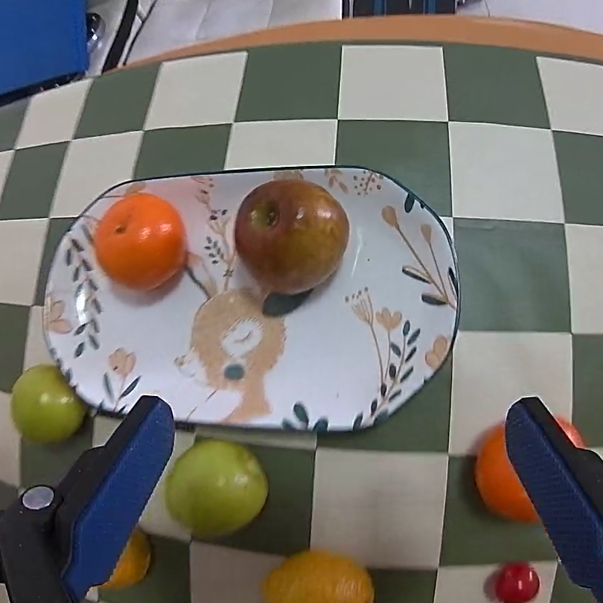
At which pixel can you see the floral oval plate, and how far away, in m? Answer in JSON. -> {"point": [342, 337], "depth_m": 0.270}
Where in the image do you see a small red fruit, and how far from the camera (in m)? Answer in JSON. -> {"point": [517, 583], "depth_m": 0.209}
